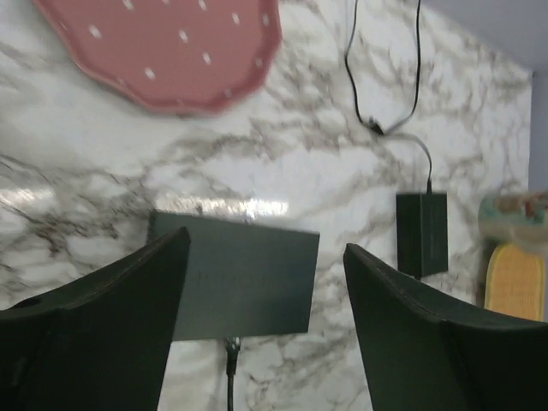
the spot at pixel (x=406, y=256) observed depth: 420 mm
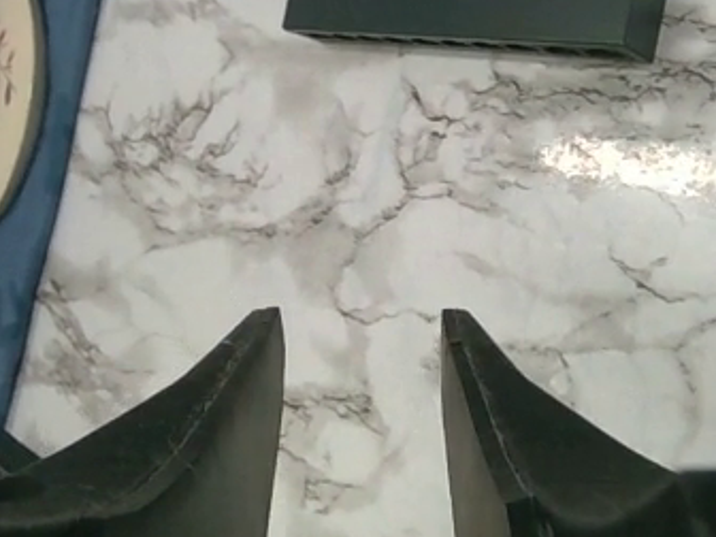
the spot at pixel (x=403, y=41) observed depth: 338 mm
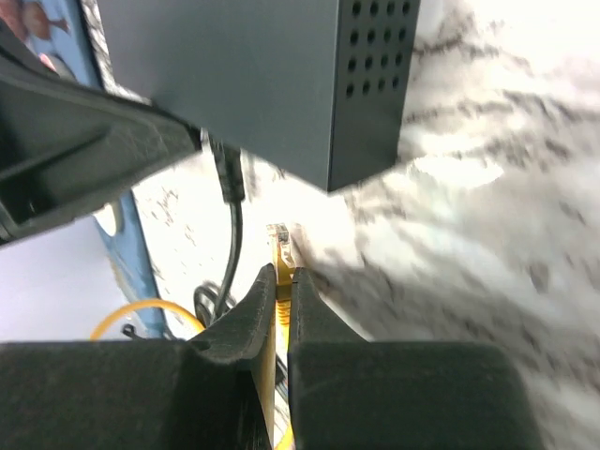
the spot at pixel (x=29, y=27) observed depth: 378 mm
